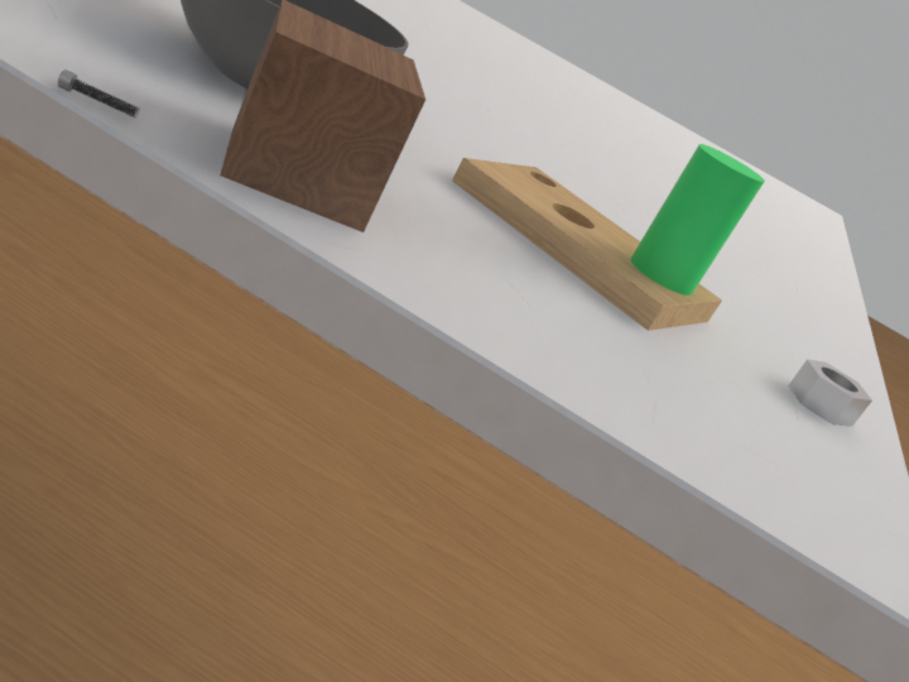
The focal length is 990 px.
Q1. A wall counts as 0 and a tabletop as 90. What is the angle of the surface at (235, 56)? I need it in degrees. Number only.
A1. 37

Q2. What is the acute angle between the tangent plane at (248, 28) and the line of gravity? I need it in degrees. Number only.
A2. 11

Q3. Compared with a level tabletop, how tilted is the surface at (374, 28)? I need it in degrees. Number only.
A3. 87

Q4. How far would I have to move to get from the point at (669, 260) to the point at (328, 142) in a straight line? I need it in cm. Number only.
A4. 19.2

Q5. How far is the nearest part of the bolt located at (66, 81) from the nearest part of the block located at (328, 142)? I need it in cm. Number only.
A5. 3.8

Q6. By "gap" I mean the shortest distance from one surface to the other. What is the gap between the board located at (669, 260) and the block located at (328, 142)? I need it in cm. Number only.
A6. 8.3

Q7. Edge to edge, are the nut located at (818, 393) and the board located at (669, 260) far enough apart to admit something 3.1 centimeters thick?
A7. Yes.

